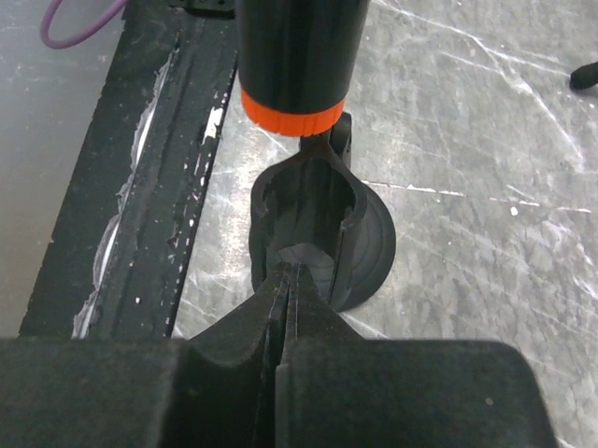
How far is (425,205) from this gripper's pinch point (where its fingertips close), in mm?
214

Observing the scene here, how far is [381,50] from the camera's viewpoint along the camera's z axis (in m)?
0.38

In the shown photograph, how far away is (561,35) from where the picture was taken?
14.71 inches

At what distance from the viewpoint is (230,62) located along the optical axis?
0.39m

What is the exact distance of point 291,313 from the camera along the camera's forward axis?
97 millimetres

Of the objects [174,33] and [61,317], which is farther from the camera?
[174,33]

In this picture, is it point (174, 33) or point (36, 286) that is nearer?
point (36, 286)

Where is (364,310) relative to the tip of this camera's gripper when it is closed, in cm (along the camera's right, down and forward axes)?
(5.3, 4.8, 16.0)

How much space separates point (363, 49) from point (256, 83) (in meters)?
0.31

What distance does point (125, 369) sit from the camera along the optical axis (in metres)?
0.03

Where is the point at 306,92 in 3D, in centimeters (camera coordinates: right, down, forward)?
(0.2, -3.4, 10.6)

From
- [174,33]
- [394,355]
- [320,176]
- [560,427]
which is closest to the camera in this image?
[394,355]

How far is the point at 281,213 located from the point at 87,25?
379 millimetres

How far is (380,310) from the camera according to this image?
309 mm

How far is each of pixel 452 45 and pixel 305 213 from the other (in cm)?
30.9

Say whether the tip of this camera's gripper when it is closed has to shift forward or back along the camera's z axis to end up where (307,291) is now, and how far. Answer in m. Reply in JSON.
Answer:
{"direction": "back", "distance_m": 0.037}

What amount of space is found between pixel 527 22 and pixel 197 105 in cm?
32.3

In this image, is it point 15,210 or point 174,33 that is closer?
point 15,210

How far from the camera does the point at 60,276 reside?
0.33 meters

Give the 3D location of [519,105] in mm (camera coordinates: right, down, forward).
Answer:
(196, -106, 355)

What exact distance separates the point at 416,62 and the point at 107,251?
0.32 metres

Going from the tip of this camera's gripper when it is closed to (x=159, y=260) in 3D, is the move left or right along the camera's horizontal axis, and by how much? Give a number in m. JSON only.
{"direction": "left", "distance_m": 0.110}

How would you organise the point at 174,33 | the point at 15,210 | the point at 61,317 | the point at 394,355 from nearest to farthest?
the point at 394,355
the point at 61,317
the point at 15,210
the point at 174,33

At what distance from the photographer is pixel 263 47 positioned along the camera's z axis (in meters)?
0.10

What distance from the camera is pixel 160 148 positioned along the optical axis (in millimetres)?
359

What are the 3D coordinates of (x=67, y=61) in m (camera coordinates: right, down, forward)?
(-0.224, -0.158, 0.393)

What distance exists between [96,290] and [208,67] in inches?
8.78
